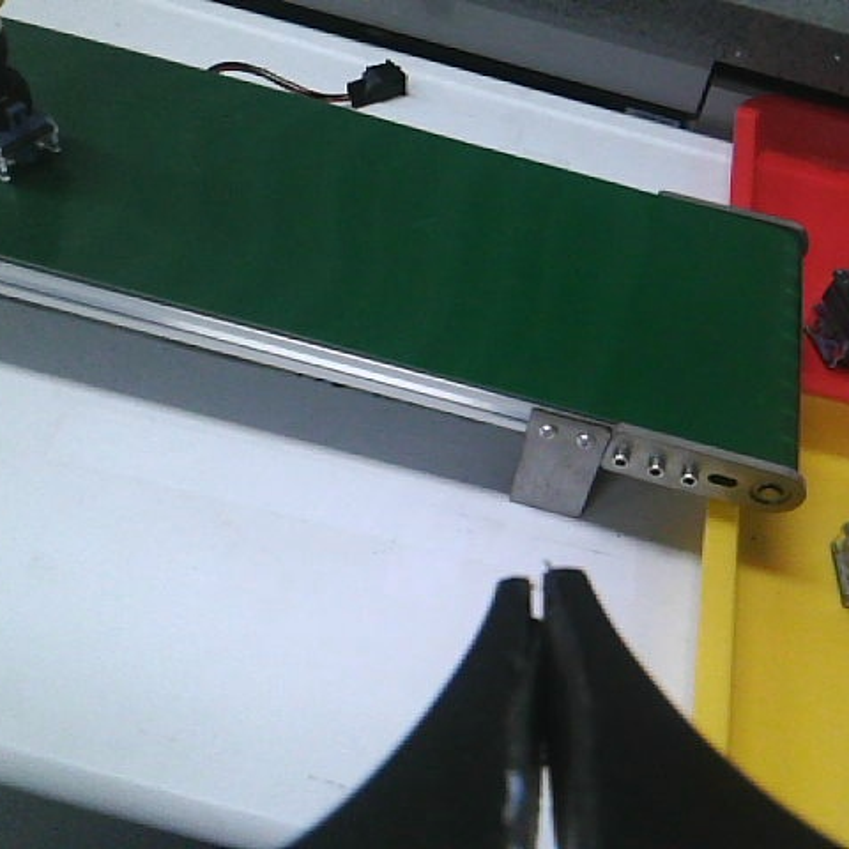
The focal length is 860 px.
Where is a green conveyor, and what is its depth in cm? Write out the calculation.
Location: (230, 216)
Opposite edges: (22, 169), (799, 373)
Apparent size = √((799 − 22)² + (373 − 169)²) = 803 px
True size ≈ 34.6 cm
Distance = focal length × true size ÷ apparent size = 860 × 34.6 ÷ 803 = 37.1 cm
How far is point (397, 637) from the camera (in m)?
0.353
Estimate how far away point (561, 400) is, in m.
0.348
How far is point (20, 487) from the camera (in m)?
0.366
